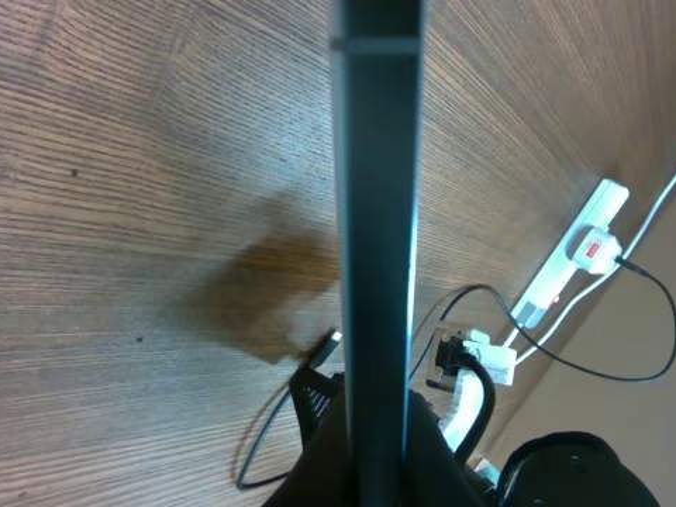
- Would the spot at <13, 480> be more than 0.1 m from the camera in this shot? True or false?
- true
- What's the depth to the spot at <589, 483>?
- approx. 17.3 cm
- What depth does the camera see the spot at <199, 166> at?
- approx. 20.5 cm
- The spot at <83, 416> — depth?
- approx. 24.2 cm
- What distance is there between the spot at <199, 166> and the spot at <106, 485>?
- approx. 20.5 cm
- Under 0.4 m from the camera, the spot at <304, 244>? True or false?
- true
